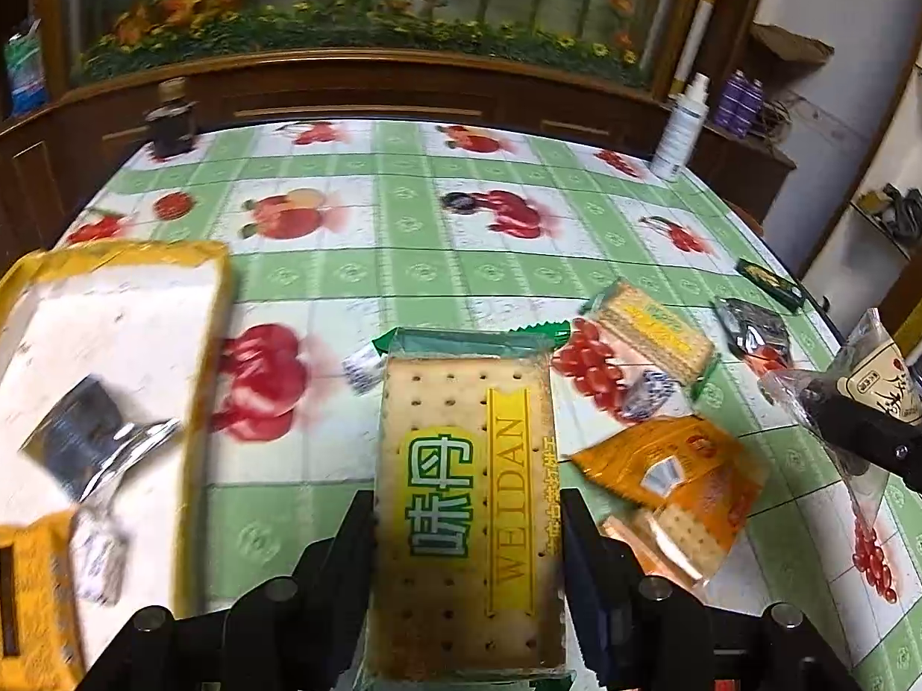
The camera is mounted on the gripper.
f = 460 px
gripper opening for the green-edged cracker pack @ (466, 490) ... 4.4 cm
nearest to cam (the yellow-rimmed white tray|the fruit-print tablecloth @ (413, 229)) ... The yellow-rimmed white tray
more distant: the green-edged cracker pack @ (466, 490) or the orange cracker pack @ (682, 481) ... The orange cracker pack
3D dist the orange cracker pack @ (682, 481) to the yellow-rimmed white tray @ (115, 310) ... 37.5 cm
camera range to the silver packet ... 17.6 cm
